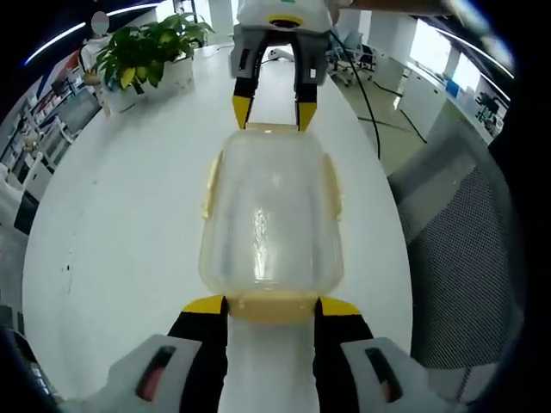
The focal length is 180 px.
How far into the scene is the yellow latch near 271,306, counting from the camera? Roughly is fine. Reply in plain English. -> The distance between the lens and the yellow latch near 271,306 is 11 centimeters.
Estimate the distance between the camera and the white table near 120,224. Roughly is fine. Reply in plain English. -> The picture puts the white table near 120,224 at a depth of 22 centimeters.
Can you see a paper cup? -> No.
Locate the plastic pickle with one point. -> I can't see the plastic pickle here.
